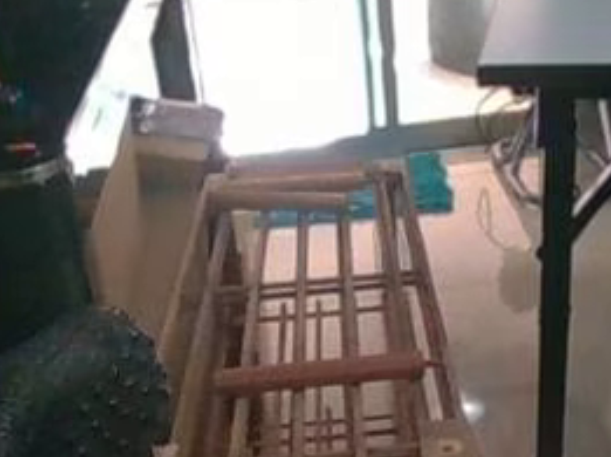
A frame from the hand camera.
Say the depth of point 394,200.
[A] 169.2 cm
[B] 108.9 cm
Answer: B
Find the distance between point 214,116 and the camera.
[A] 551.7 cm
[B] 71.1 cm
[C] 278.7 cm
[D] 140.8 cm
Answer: D
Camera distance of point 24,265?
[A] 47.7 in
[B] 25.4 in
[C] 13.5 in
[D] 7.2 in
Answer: B
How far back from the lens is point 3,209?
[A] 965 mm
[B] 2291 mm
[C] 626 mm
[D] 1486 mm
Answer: C
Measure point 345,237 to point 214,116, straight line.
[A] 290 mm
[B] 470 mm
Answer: B
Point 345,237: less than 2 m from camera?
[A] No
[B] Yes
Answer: B
